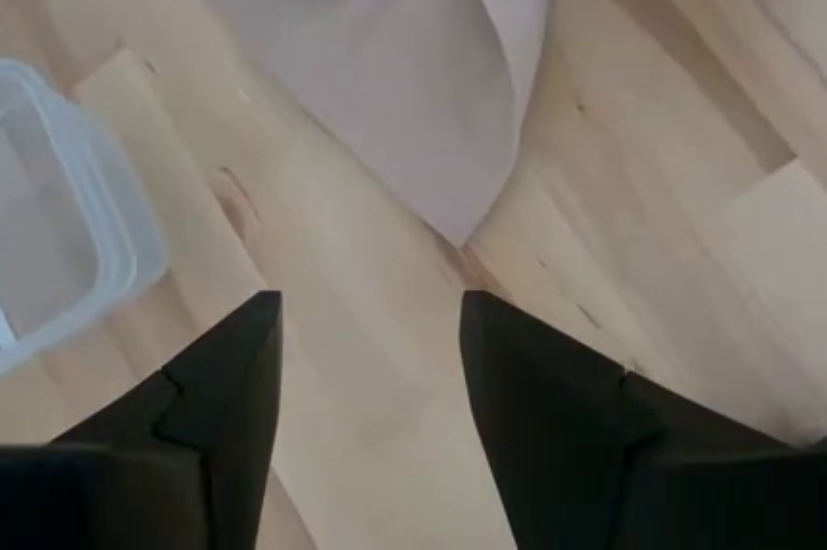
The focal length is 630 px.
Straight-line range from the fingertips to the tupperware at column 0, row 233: 323mm.
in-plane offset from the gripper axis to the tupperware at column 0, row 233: 200mm to the left, then 86mm down.
